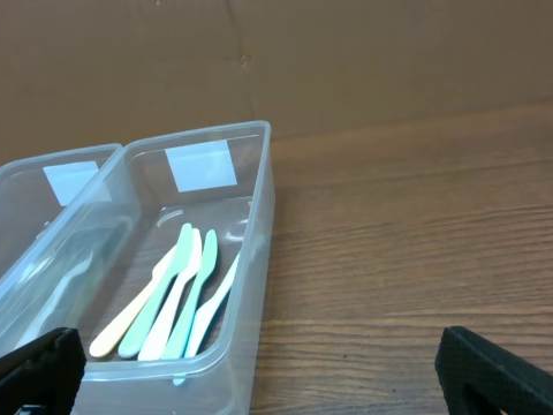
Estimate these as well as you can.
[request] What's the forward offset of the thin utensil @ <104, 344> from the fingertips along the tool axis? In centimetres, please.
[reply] About 17.9 cm.
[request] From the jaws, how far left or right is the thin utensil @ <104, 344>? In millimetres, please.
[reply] Left: 137 mm.
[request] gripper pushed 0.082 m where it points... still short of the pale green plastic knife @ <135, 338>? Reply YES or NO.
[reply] YES.
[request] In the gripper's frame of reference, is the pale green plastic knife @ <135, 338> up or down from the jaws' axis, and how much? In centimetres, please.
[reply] Down: 17.2 cm.
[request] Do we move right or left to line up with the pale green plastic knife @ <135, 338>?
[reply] Left.
